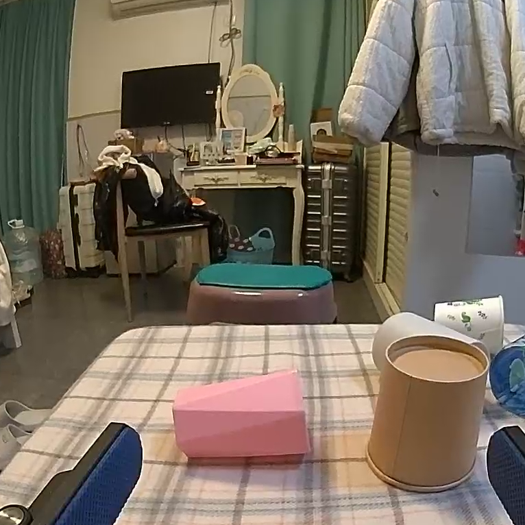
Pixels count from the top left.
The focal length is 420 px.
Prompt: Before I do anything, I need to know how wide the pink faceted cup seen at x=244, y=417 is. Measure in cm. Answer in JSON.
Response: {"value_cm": 6.2}

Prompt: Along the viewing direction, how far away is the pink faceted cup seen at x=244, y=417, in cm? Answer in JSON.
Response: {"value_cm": 28.3}

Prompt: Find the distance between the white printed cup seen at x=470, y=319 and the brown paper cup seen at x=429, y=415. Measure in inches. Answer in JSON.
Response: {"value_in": 9.0}

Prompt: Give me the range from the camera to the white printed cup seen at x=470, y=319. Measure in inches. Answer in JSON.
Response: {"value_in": 17.9}

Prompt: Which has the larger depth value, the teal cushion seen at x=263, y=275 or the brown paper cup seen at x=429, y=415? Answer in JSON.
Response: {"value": "teal cushion"}

